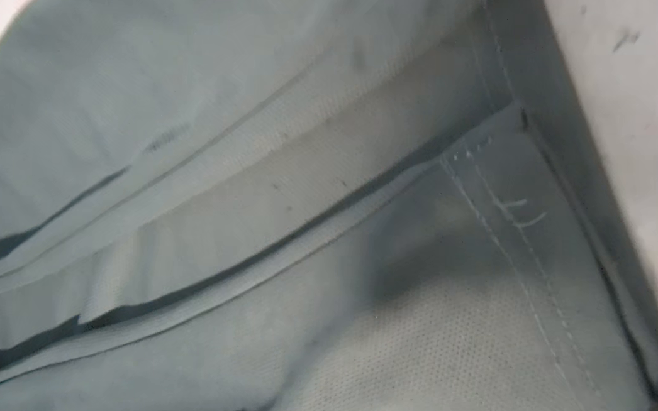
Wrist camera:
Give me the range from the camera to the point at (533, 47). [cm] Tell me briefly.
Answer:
9.9 cm from the camera.
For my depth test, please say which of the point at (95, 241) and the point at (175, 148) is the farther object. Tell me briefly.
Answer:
The point at (95, 241) sits farther back.
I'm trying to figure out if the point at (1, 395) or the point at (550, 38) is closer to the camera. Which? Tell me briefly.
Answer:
I'd say the point at (550, 38).
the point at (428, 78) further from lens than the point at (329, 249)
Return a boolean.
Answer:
False
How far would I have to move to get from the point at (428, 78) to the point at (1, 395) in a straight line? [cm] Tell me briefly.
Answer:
Estimated: 26.5 cm.
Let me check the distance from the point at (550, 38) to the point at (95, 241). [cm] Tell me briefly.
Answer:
roughly 19.3 cm
